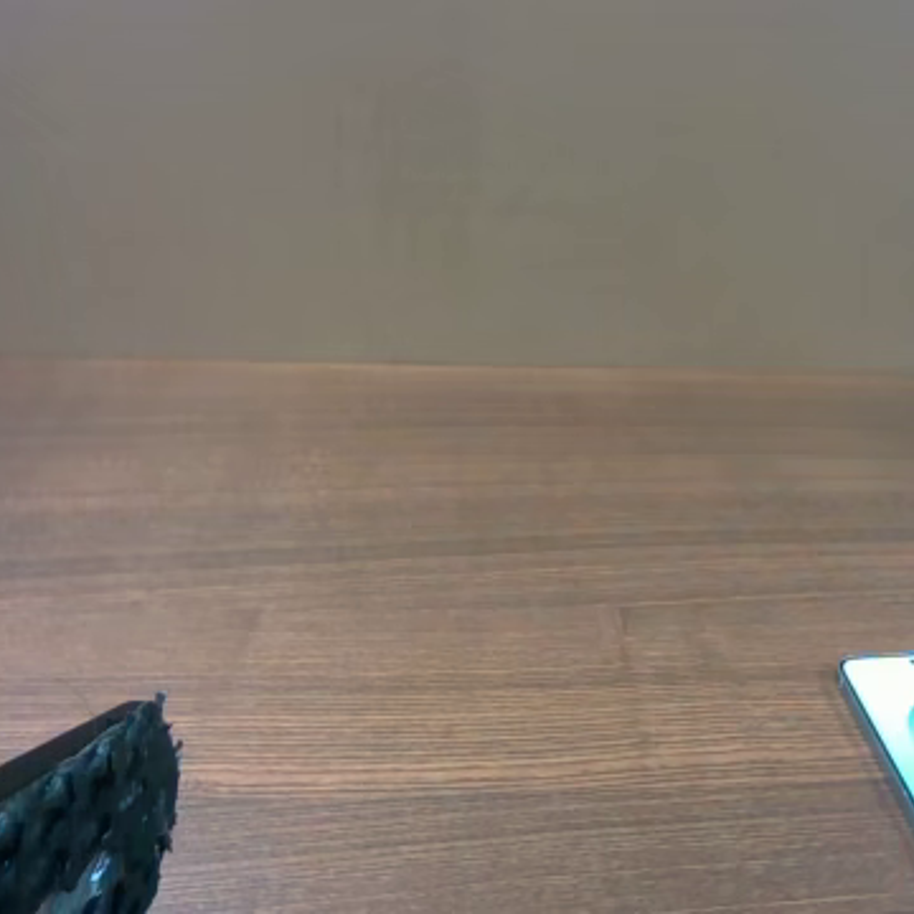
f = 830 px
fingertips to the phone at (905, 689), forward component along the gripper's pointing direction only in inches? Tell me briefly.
Still 8 in.
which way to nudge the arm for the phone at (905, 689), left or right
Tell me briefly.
The phone at (905, 689)? right.
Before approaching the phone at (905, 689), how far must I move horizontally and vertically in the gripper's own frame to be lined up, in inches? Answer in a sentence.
The gripper should go 5 in to the right and 7 in down.
